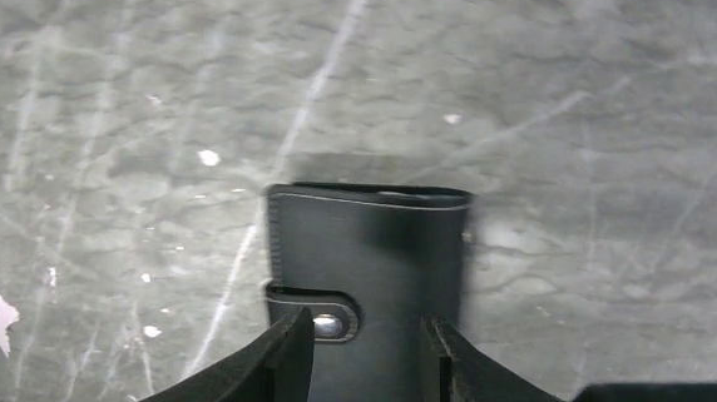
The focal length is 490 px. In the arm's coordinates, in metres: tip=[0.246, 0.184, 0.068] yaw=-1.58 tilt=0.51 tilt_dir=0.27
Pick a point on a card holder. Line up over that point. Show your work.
Card holder: pixel (369, 256)
Where the gripper would land: (393, 262)
Offset right in the image ≈ -0.009 m
Offset up in the image ≈ 0.002 m
Image right, in the arm's axes = (cos(yaw), sin(yaw)) = (cos(-1.58), sin(-1.58)) = (-0.009, -1.000)
Image up, in the arm's axes = (-sin(yaw), cos(yaw)) = (1.000, -0.009)
Move = offset right × image right + offset up × image up = -0.009 × (-0.009, -1.000) + 0.002 × (1.000, -0.009) = (0.002, 0.009) m
Goal = tip + move = (0.246, 0.184) + (0.002, 0.009) = (0.248, 0.193) m
Distance to move = √(0.002² + 0.009²) = 0.009 m
Lined up already (within 0.02 m)? 0.009 < 0.02, so yes
